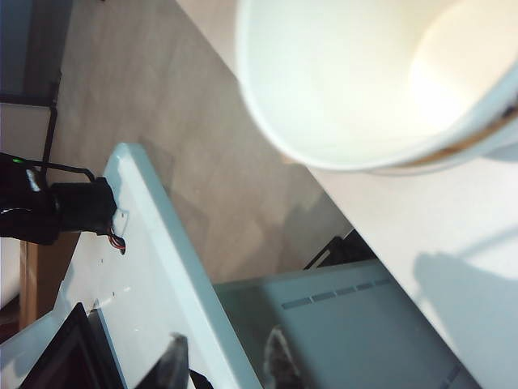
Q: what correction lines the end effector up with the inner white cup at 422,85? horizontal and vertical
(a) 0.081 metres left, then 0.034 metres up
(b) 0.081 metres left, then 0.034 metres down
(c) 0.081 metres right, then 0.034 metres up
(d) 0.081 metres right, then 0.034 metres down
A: c
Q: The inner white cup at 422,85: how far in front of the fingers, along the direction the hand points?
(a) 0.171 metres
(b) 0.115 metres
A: b
